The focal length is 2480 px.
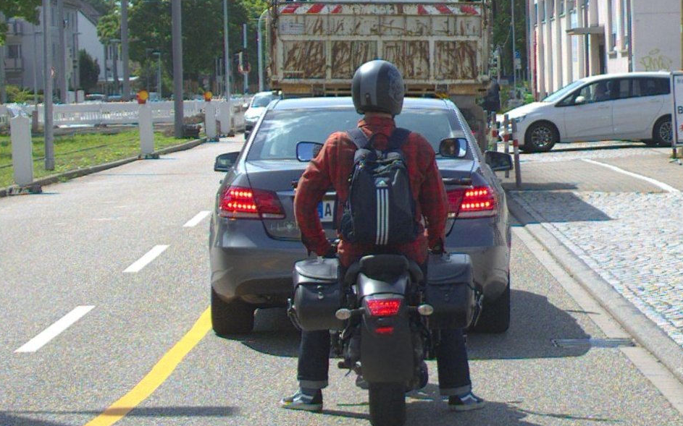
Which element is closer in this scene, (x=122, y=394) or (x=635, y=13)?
(x=122, y=394)

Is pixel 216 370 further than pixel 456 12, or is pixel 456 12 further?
pixel 456 12

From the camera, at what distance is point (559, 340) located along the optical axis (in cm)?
1519

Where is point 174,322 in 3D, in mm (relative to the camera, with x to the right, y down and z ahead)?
(-1112, 723, 16642)

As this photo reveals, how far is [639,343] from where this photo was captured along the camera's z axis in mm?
15148

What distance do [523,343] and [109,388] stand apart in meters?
3.14

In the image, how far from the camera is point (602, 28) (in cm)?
6310

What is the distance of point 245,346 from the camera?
1502cm

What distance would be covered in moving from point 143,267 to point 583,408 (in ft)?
32.0

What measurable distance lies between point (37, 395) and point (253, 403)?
1.22 metres

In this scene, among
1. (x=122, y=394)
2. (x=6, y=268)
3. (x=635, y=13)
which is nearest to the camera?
(x=122, y=394)

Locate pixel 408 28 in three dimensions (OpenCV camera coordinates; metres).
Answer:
(0.75, -2.07, 27.97)

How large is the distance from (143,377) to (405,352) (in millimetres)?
2975

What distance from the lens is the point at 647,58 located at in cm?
5779

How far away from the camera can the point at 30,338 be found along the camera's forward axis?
51.3 feet

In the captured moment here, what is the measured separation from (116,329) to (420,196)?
217 inches

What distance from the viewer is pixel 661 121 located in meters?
52.6

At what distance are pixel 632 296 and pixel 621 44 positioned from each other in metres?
48.3

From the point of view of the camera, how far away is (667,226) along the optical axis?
25.4m

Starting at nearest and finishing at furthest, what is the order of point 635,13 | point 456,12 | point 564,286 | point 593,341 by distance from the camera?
point 593,341 < point 564,286 < point 456,12 < point 635,13

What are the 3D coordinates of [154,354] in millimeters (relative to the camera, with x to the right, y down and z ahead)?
(-1093, 824, 14697)

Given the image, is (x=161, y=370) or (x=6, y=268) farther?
(x=6, y=268)

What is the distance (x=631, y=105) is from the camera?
52.6 meters
